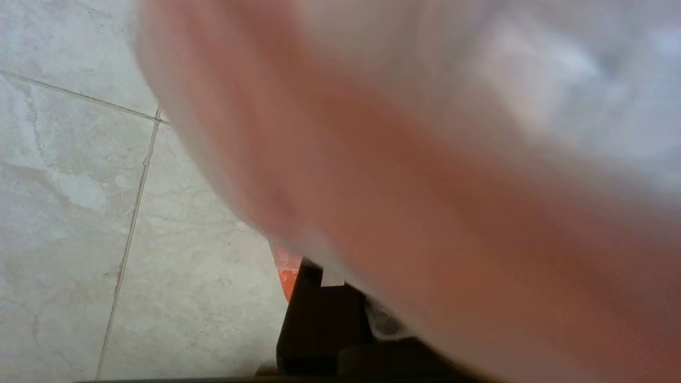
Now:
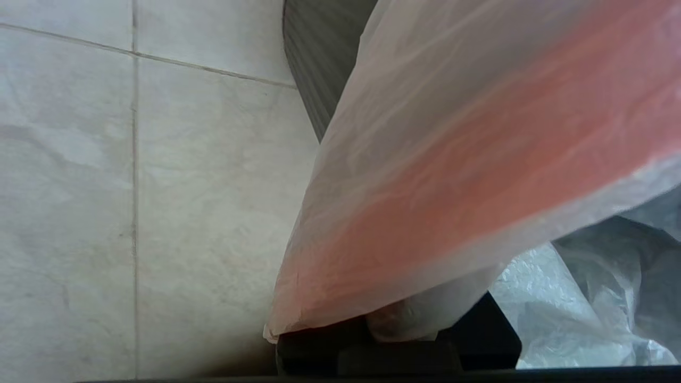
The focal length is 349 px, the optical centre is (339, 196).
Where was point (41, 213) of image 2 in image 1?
[34, 246]
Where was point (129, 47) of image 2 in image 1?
[153, 113]
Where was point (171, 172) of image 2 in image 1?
[168, 222]
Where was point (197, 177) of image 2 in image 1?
[191, 230]
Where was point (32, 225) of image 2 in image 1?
[21, 257]
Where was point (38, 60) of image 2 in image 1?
[68, 115]
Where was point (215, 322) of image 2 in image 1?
[181, 365]
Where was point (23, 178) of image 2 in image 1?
[24, 213]
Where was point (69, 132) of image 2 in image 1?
[80, 178]
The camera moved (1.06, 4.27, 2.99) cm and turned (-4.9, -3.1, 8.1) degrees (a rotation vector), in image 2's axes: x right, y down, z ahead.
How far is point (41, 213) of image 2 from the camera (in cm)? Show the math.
Same point in image 1: (34, 246)
Lens distortion: small
Without the rotation = (34, 246) rotated by (4.9, 3.1, -8.1) degrees = (77, 253)
Disparity in y = 253 − 213 = 40 px
Pixels from centre = 253 − 196 = 57 px
Depth = (focal length × move down − pixels from centre × move ahead) / disparity = (349 × 4.27 − 57 × 2.99) / 40 = (1490.23 − 170.43) / 40 = 1319.8 / 40 = 33.0 cm
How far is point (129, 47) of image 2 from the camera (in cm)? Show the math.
Same point in image 1: (153, 113)
Lens distortion: small
Without the rotation = (153, 113) rotated by (4.9, 3.1, -8.1) degrees = (161, 109)
Disparity in y = 109 − 47 = 62 px
Pixels from centre = 109 − 196 = -87 px
Depth = (focal length × move down − pixels from centre × move ahead) / disparity = (349 × 4.27 − (-87) × 2.99) / 62 = (1490.23 − (-260.13)) / 62 = 1750.36 / 62 = 28.2 cm
